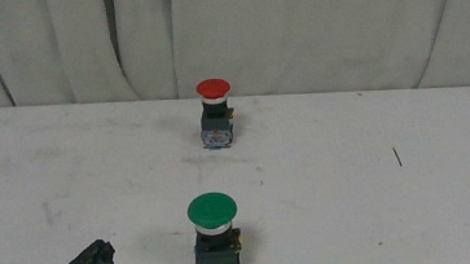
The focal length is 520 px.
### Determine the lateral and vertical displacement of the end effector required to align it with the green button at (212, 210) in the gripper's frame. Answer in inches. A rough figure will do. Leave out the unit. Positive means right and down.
[-2, 7]

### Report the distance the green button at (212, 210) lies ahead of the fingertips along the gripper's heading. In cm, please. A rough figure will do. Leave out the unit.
23

